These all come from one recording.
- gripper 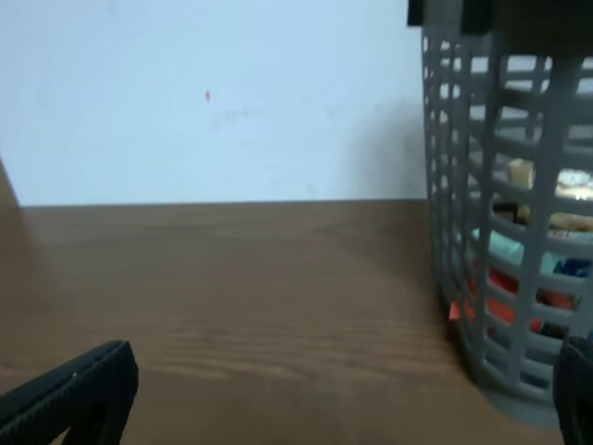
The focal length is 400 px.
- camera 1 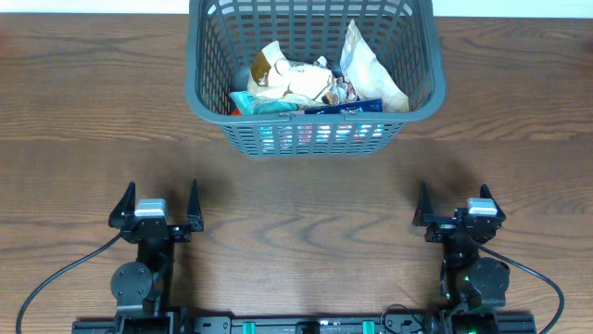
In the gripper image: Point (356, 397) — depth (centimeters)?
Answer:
30.4 centimetres
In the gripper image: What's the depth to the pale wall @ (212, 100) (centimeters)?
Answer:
58.7 centimetres
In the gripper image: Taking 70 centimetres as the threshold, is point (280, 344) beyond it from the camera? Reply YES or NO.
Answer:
NO
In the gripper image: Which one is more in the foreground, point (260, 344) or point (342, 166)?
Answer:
Point (260, 344)
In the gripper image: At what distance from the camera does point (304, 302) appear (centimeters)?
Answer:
41.4 centimetres
